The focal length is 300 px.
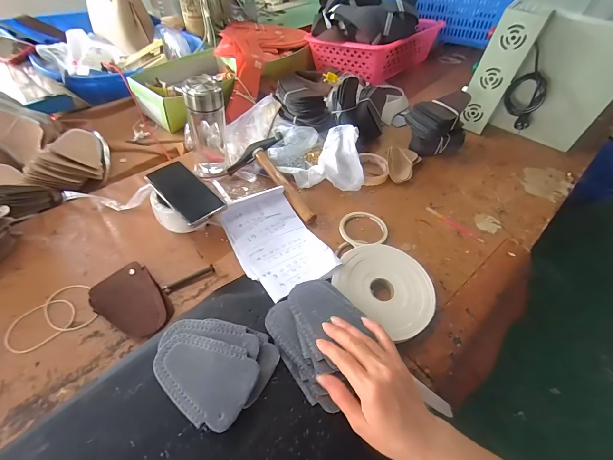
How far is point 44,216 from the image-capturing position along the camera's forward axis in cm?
56.5

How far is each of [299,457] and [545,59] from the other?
0.95 m

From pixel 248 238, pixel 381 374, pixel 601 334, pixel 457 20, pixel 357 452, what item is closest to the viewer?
pixel 381 374

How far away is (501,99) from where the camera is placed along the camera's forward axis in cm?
74.1

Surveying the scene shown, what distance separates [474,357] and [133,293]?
55.4 cm

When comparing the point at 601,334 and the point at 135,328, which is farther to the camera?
the point at 601,334

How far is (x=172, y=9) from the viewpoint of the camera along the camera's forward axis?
3.705ft

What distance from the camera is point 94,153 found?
672mm

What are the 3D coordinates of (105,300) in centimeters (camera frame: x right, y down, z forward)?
(-30.0, 10.5, 44.2)

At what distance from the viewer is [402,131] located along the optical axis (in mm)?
775

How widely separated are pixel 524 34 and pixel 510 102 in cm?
15.2

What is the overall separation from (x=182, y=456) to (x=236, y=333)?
0.14 m

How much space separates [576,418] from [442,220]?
3.471 ft

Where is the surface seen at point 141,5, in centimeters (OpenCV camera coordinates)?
(-56.1, -76.2, 100.7)

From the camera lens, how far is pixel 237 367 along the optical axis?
14.62 inches

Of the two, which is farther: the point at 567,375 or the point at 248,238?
the point at 567,375

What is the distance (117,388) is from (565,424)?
1413 millimetres

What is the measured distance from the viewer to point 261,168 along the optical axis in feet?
2.14

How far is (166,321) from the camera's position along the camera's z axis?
44.4cm

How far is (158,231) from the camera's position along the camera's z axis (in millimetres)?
559

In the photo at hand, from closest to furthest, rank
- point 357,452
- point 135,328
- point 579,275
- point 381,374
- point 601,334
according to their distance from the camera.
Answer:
point 381,374, point 357,452, point 135,328, point 601,334, point 579,275

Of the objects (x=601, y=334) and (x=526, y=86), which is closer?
(x=526, y=86)

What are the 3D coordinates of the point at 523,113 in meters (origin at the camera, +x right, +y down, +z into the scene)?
(0.537, -0.287, 0.732)
